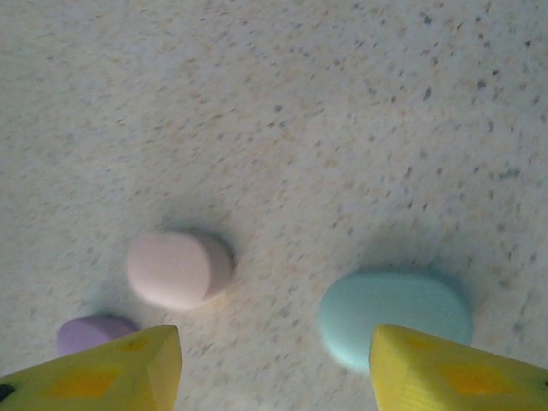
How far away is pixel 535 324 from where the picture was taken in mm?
148

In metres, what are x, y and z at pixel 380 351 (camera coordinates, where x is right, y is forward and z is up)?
(0.024, 0.086, -0.033)

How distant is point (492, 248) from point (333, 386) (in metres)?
0.097

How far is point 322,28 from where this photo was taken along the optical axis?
7.34 inches

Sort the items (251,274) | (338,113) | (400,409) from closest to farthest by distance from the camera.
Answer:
1. (400,409)
2. (338,113)
3. (251,274)

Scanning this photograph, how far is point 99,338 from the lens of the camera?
0.745ft

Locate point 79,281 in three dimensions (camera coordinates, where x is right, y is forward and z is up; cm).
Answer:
(-14.1, 27.3, -5.5)

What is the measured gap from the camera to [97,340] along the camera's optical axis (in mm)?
227

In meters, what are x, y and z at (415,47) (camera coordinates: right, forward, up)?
(0.062, 0.167, 0.070)

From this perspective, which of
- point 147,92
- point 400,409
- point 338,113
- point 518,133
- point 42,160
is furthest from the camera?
point 42,160

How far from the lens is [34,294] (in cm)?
29.8

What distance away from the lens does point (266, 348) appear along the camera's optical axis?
20.3 centimetres

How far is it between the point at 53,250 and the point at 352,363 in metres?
0.241

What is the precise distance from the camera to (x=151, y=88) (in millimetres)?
238

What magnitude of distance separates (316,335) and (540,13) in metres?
0.166

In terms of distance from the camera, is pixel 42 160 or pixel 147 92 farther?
pixel 42 160

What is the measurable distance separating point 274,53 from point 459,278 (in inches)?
5.53

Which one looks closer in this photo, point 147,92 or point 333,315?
point 333,315

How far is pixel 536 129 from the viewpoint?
0.483 feet

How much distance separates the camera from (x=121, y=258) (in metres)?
0.253

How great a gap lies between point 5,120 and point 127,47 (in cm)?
15.0

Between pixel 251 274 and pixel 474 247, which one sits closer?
pixel 474 247

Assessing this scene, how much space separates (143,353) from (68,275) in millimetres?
241
